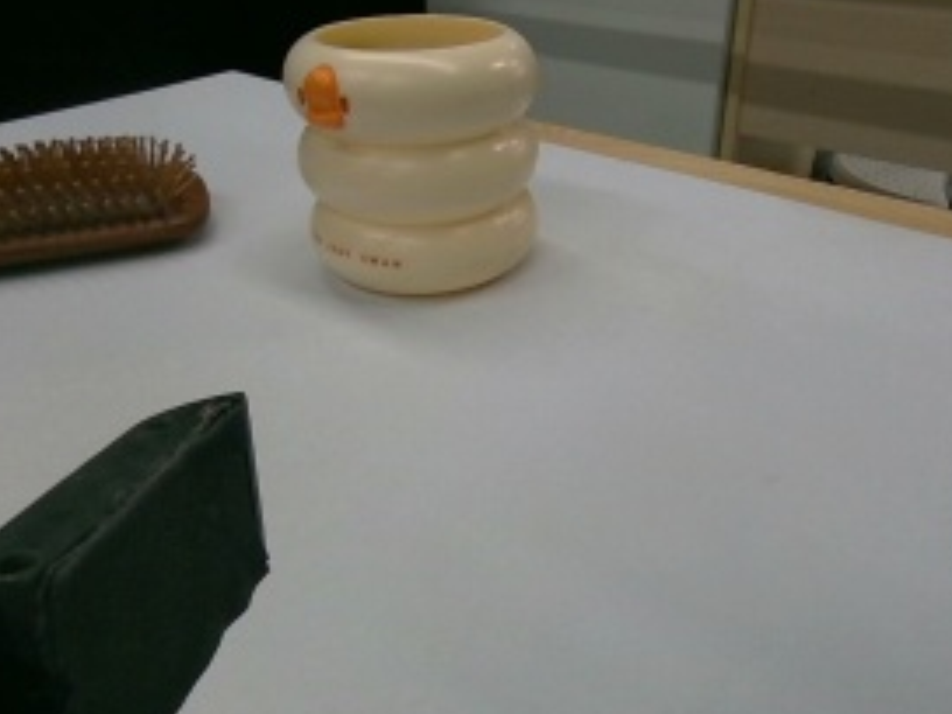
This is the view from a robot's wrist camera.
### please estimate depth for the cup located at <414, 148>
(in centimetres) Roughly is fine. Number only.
29

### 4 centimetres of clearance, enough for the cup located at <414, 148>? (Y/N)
N

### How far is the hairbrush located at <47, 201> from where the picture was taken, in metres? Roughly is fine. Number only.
0.35

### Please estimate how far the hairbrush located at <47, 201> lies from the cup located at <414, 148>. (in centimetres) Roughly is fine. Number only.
19

